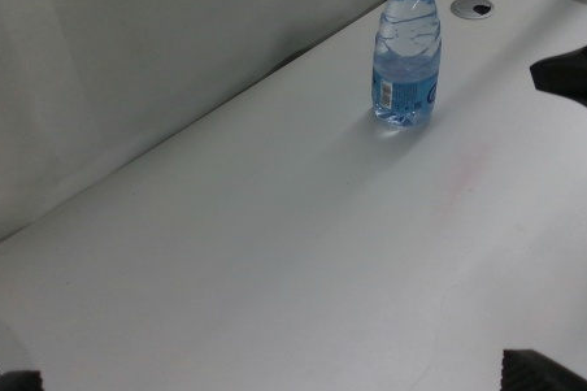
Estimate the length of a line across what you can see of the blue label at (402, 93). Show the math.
Physical size ~ 6.0 cm
Edges: (371, 90), (433, 96)
Size in pixels = sqrt((433 - 371)**2 + (96 - 90)**2) = 62 px
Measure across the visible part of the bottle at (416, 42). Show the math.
Physical size ~ 5.8 cm
Edges: (376, 39), (441, 44)
Size in pixels = sqrt((441 - 376)**2 + (44 - 39)**2) = 65 px
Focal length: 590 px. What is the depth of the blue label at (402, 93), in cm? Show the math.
Distance from the camera = focal length * physical size / size in pixels = 590 * 6.0 / 62 = 57.1 cm
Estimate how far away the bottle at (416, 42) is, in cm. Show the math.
Distance from the camera = focal length * physical size / size in pixels = 590 * 5.8 / 65 = 52.6 cm
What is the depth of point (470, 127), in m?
0.578
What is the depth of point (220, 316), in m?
0.474
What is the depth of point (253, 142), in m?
0.600
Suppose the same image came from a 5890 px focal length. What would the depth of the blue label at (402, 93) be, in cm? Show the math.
Distance from the camera = focal length * physical size / size in pixels = 5890 * 6.0 / 62 = 570.0 cm
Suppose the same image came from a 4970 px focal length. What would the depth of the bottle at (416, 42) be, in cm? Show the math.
Distance from the camera = focal length * physical size / size in pixels = 4970 * 5.8 / 65 = 443.5 cm
